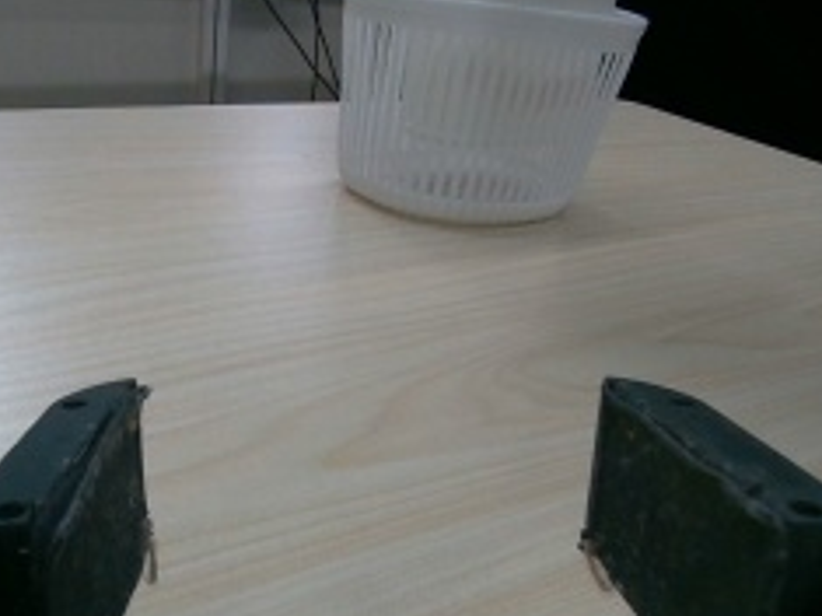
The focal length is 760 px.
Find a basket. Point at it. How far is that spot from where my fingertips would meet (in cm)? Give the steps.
Where the fingertips would meet: pixel (373, 425), depth ≈ 11.4 cm
Basket: pixel (484, 113), depth ≈ 32.9 cm
Forward = object depth - fingertip depth = 32.9 - 11.4 = 21.5 cm
Right of the fingertips ≈ 6.7 cm
Down from the fingertips ≈ -12.1 cm
Straight-line distance = √(forward² + right² + down²) = √(21.5² + 6.7² + (-12.1)²) = 25.6 cm
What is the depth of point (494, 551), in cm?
18.2
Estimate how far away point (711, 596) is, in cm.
7.7
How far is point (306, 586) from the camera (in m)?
0.167
